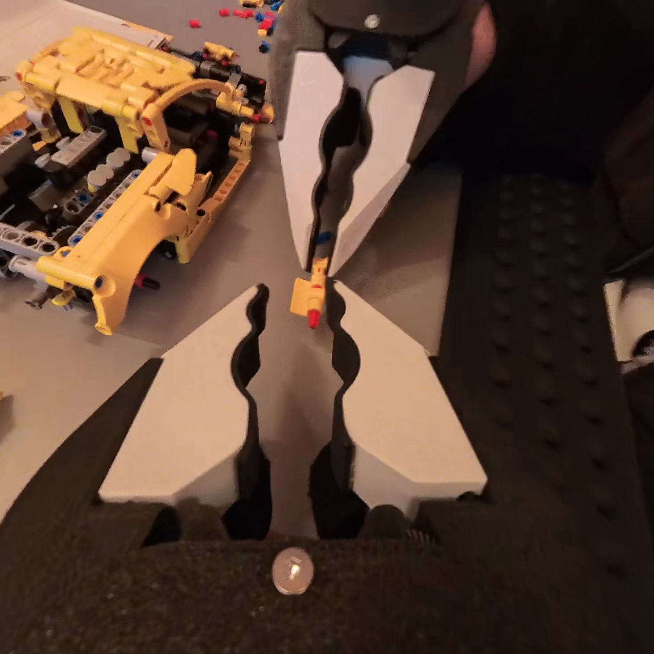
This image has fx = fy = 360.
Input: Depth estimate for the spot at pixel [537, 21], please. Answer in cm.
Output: About 24.4 cm.
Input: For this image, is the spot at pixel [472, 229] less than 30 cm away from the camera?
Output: Yes.
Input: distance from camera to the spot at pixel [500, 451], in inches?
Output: About 2.9 in.
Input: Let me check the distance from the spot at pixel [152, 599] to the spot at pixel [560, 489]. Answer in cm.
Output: About 17.6 cm.
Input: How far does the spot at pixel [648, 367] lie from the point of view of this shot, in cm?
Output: About 21.4 cm.
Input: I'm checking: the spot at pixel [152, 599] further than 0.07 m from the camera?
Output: No.
